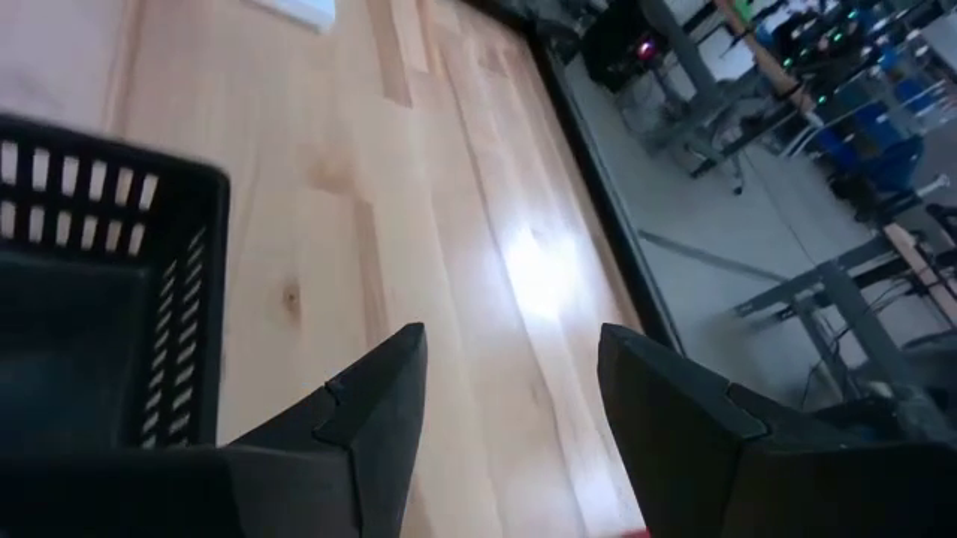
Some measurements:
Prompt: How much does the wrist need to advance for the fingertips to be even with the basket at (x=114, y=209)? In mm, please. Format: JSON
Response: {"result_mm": 61}

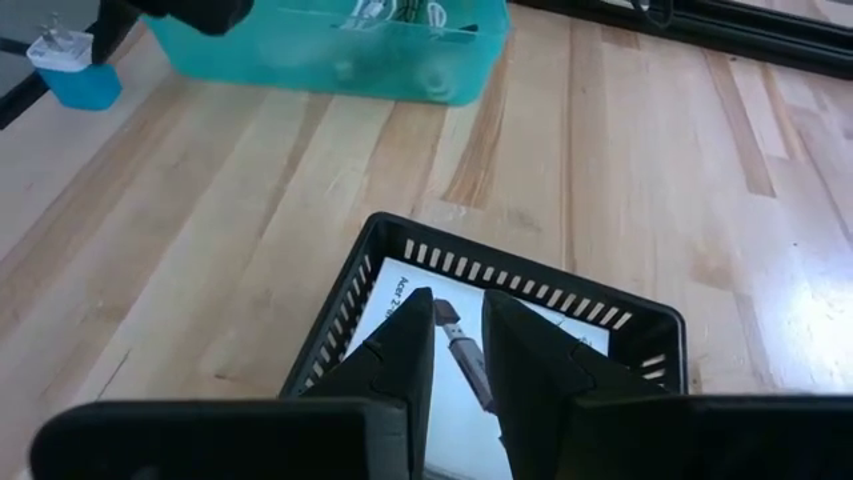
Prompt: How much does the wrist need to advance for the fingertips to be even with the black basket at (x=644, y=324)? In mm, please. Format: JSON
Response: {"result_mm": 82}

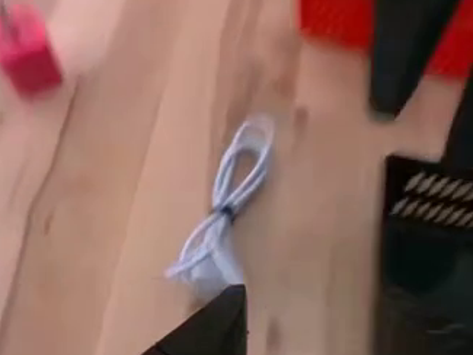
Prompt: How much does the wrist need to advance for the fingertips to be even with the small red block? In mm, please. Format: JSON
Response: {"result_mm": 195}

